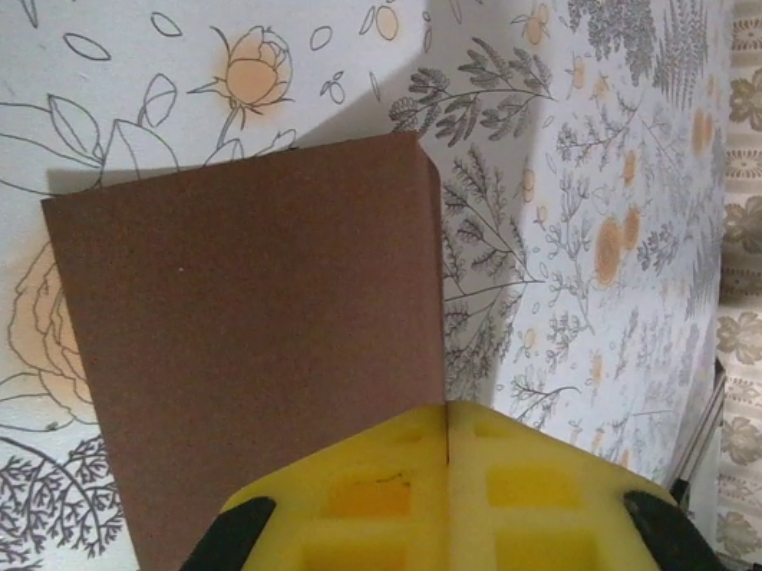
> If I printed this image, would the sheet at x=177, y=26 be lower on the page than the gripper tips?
No.
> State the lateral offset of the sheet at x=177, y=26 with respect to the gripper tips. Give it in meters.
Best guess: 0.053 m to the left.
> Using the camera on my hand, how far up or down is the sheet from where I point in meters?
Nudge it 0.060 m up.
